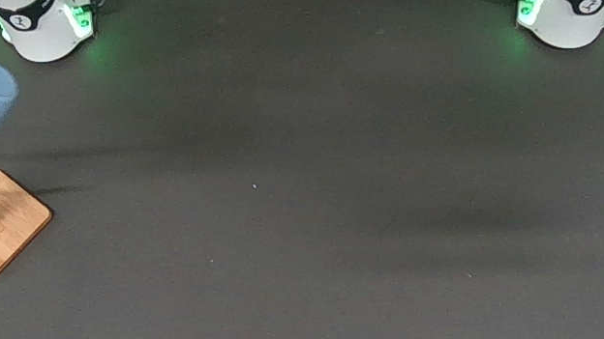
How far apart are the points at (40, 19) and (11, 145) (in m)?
0.242
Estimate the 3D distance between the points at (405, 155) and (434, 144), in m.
0.058
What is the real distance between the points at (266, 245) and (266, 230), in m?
0.030
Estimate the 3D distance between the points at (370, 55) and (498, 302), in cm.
53.5
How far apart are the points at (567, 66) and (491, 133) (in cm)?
21.8
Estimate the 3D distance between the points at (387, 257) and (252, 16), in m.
0.566
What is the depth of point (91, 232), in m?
1.132
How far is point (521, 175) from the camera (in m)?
1.134
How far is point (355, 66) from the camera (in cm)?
122.4
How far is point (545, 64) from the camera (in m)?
1.216
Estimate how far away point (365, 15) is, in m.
1.261
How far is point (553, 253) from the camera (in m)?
1.081
